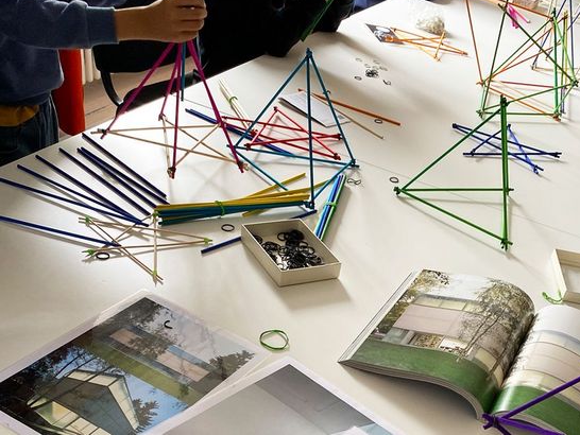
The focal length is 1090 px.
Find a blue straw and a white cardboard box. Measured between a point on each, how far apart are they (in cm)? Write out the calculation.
Blue straw: pixel (232, 129), depth ≈ 164.0 cm
White cardboard box: pixel (292, 273), depth ≈ 129.4 cm
Offset in the image plane ≈ 22.2 cm
Depth offset = 164.0 - 129.4 = 34.6 cm
Straight-line distance = √(offset in the image plane² + depth offset²) = √(22.2² + 34.6²) = 41.1 cm
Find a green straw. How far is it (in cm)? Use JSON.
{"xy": [319, 16], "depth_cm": 190.2}
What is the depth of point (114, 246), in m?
1.312
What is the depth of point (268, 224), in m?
1.387
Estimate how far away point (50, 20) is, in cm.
137.0
